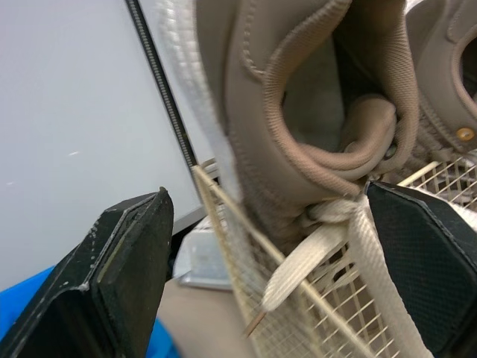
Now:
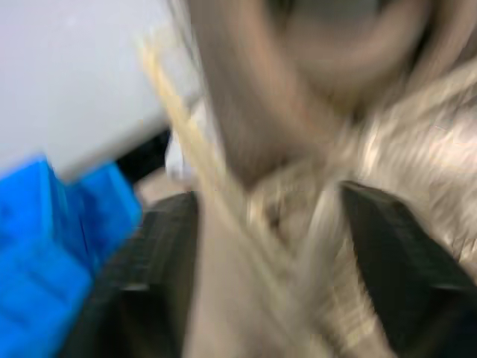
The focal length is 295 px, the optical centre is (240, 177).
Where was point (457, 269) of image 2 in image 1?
on the gripper
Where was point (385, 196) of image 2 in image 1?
on the gripper
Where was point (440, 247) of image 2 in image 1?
on the gripper
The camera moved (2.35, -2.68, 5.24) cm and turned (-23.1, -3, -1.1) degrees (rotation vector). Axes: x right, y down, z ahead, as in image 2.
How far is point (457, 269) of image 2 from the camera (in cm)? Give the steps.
In image 1: it moves with the camera, so can't triangulate
Estimated depth: about 5.9 cm
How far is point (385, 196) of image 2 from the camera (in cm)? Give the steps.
In image 1: it moves with the camera, so can't triangulate
Estimated depth: about 8.1 cm
